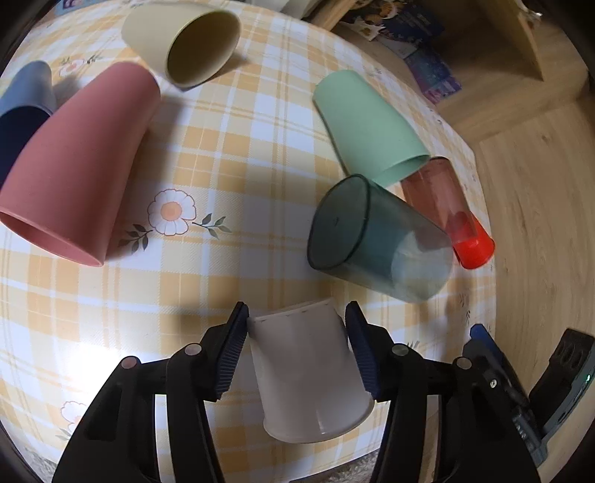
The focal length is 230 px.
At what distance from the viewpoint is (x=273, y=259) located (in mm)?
149

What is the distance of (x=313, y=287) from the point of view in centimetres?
15.9

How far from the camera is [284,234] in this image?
0.513 feet

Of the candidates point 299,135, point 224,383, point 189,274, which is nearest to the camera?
point 224,383

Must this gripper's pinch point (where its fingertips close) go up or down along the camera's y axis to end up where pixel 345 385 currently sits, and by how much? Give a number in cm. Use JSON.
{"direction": "down", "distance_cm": 2.9}

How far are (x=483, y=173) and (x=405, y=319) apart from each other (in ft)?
1.872

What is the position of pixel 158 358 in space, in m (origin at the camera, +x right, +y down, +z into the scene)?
(-0.080, 0.065, 0.104)

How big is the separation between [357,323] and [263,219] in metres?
0.091

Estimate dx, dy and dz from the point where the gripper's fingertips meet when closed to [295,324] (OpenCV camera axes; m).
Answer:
(0.000, 0.001, -0.029)

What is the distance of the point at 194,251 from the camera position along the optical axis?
0.414 feet

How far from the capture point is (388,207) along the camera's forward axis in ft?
0.389

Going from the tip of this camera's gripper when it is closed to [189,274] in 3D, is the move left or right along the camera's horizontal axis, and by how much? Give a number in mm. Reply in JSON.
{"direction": "left", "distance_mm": 61}

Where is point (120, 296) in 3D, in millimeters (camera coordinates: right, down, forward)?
(-100, 28, 100)

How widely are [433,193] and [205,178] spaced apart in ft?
0.668

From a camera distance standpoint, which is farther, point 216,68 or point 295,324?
point 216,68

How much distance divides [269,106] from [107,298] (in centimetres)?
18.9

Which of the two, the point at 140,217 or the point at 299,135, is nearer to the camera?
the point at 140,217

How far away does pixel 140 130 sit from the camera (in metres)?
0.093

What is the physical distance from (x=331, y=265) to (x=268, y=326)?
0.048 m

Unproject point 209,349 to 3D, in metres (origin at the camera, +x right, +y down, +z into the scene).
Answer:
(-0.033, 0.039, 0.077)

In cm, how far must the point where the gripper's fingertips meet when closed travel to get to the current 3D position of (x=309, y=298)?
2.7

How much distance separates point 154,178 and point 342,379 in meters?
0.155

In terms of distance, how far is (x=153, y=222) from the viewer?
0.117 m

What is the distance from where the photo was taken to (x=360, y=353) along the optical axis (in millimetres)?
88

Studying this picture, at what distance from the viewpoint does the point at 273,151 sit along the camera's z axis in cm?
16.4

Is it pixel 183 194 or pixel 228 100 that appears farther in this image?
pixel 228 100

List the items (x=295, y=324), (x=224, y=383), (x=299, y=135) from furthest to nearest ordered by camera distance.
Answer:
(x=299, y=135) > (x=295, y=324) > (x=224, y=383)
